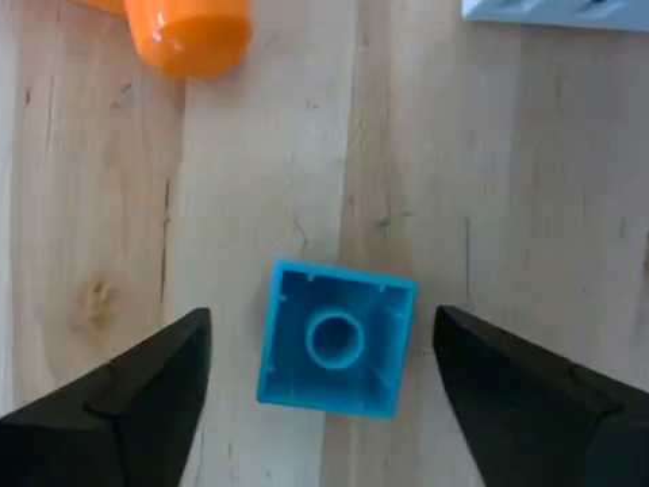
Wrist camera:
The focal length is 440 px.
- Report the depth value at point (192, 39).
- 3.5 inches
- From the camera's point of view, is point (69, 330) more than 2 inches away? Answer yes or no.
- Yes
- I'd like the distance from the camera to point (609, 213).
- 5.2 inches
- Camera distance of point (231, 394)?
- 4.6 inches
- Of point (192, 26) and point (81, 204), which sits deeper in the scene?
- Point (81, 204)
